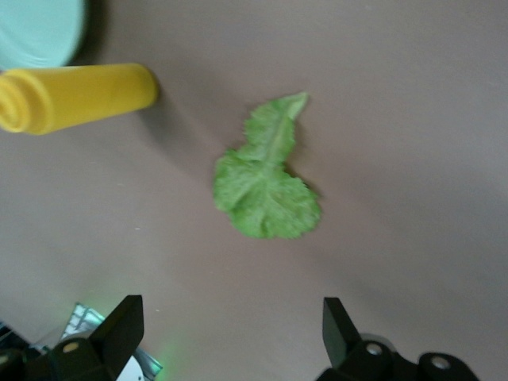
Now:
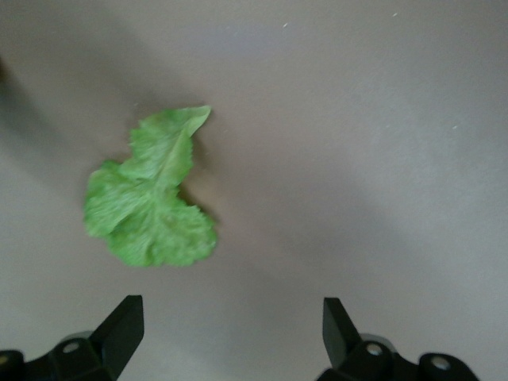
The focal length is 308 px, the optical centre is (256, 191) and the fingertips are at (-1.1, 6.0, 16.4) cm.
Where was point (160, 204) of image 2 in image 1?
[270, 180]
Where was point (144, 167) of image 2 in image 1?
[256, 151]
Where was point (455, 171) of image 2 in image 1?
out of view
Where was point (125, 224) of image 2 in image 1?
[243, 201]
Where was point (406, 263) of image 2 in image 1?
out of view
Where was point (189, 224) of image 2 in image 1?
[295, 197]
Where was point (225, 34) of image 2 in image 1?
[315, 28]
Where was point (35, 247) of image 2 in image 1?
[179, 223]
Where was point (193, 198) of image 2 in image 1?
[297, 175]
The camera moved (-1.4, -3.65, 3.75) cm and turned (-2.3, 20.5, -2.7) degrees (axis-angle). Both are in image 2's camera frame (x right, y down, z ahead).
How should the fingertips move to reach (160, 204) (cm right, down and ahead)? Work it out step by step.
In image 1: (270, 180)
Lens distortion: small
Corrected for the turn = (270, 180) rotated by (2.3, -20.5, 2.7) degrees = (157, 165)
Shift in y = 165 − 204 = -39 px
Pixels from centre = 165 − 191 = -26 px
Depth = (focal length × move down − pixels from centre × move ahead) / shift = (308 × (-3.65) − (-26) × 3.75) / (-39) = (-1124.2 − (-97.5)) / (-39) = -1026.7 / (-39) = 26.3 cm
Right of the camera = (x − centre x) × depth / focal length = (160 − 256) × 26.3 / 308 = -8.2 cm
Down from the camera = (y − centre y) × depth / focal length = (204 − 191) × 26.3 / 308 = 1.1 cm
Offset = (right, down, depth) − fingertips = (-8.2, 1.1, 26.3) − (-1.1, 6.0, 16.4) = (-7.1, -4.9, 9.9) cm
If I closed now, would that point be between the fingertips? no
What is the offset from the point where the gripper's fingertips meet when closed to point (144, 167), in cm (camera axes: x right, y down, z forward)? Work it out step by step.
In image 1: (256, 151)
Lens distortion: small
Corrected for the turn = (256, 151) rotated by (2.3, -20.5, 2.7) degrees = (143, 132)
Shift in y = 132 − 167 = -35 px
Pixels from centre = 132 − 191 = -59 px
Depth = (focal length × move down − pixels from centre × move ahead) / shift = (308 × (-3.65) − (-59) × 3.75) / (-35) = (-1124.2 − (-221.25)) / (-35) = -902.95 / (-35) = 25.8 cm
Right of the camera = (x − centre x) × depth / focal length = (144 − 256) × 25.8 / 308 = -9.4 cm
Down from the camera = (y − centre y) × depth / focal length = (167 − 191) × 25.8 / 308 = -2.0 cm
Offset = (right, down, depth) − fingertips = (-9.4, -2.0, 25.8) − (-1.1, 6.0, 16.4) = (-8.3, -8.0, 9.4) cm
If I closed now, would that point be between the fingertips? no
